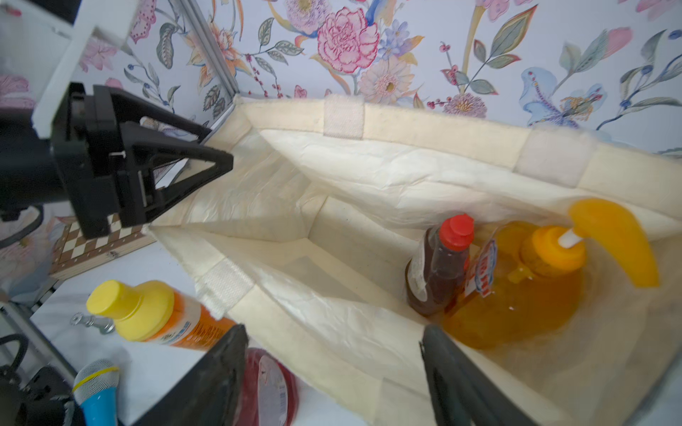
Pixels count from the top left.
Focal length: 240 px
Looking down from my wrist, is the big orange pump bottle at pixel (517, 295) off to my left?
Nope
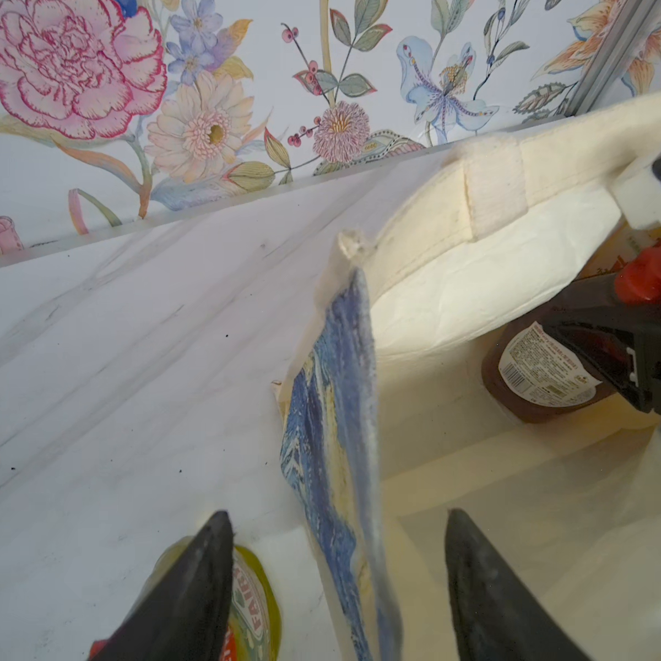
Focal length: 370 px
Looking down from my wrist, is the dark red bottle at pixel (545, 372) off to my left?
Nope
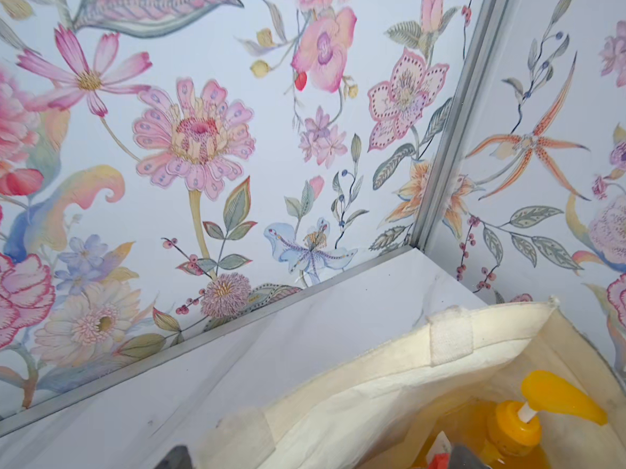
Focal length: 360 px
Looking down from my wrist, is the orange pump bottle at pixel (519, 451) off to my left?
Nope
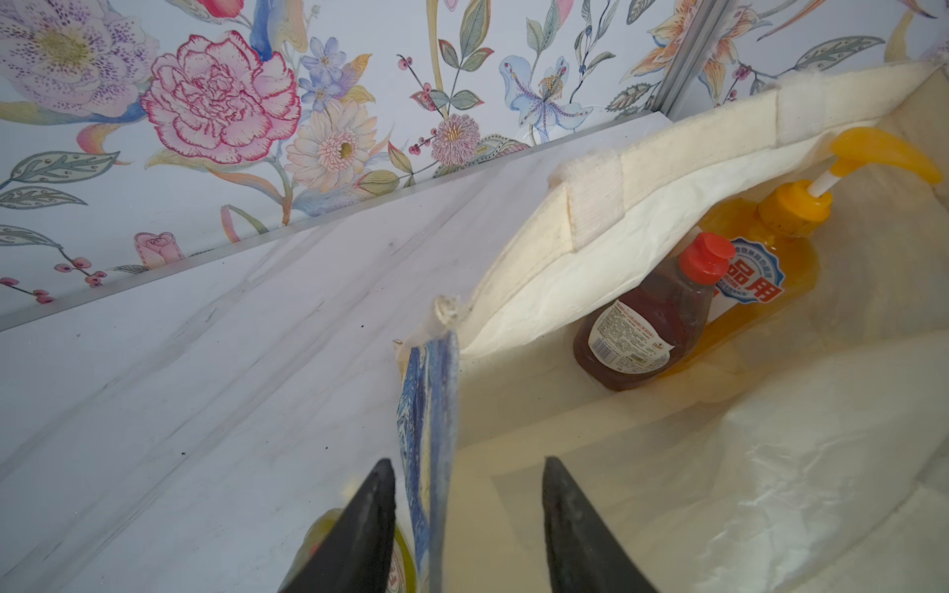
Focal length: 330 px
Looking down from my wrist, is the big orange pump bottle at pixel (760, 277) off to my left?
Nope
